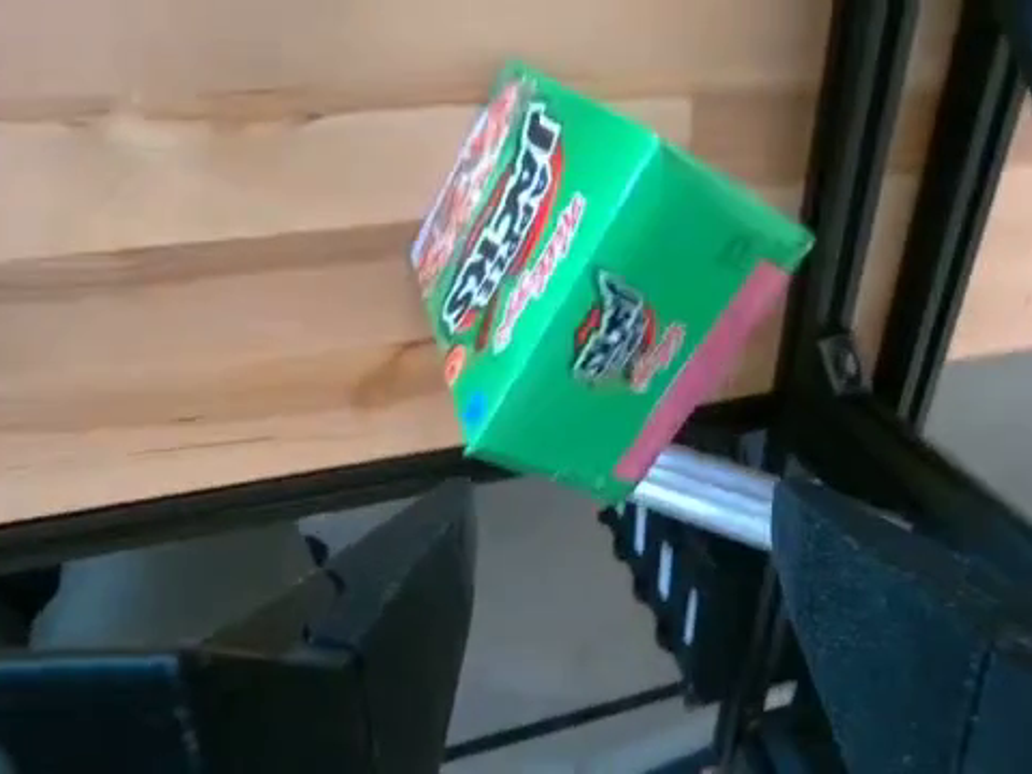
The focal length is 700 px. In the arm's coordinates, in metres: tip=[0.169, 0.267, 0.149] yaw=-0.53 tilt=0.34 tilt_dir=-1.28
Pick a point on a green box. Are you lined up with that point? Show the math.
Green box: pixel (600, 302)
Spot straight below the gripper: (569, 366)
Offset right in the image ≈ 0.008 m
Offset up in the image ≈ 0.013 m
Image right, in the arm's axes = (cos(yaw), sin(yaw)) = (cos(-0.53), sin(-0.53)) = (0.863, -0.506)
Image up, in the arm's axes = (-sin(yaw), cos(yaw)) = (0.506, 0.863)
Move = offset right * image right + offset up * image up = 0.008 * (0.863, -0.506) + 0.013 * (0.506, 0.863) = (0.013, 0.007) m
Target = tip + move = (0.169, 0.267) + (0.013, 0.007) = (0.182, 0.274) m
Distance to move = sqrt(0.013^2 + 0.007^2) = 0.015 m
Lined up (within 0.02 m)? 0.015 < 0.02, so yes
